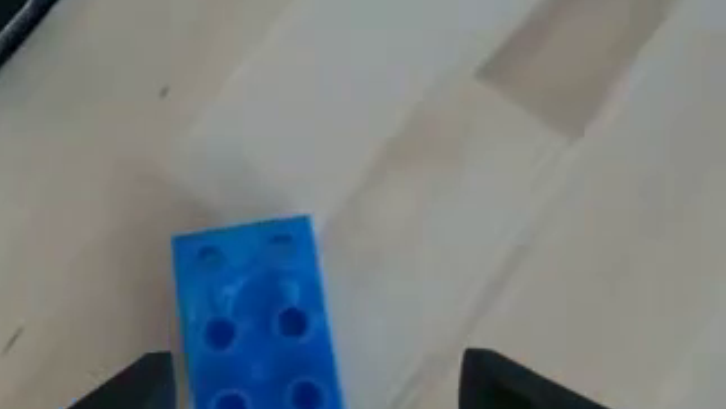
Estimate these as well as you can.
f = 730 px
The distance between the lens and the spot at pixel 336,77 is 0.195 metres.
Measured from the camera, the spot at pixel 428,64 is 0.199 metres away.
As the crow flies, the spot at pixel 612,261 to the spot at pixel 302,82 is 0.090 metres.
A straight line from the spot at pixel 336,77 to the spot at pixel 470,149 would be 0.039 metres long.
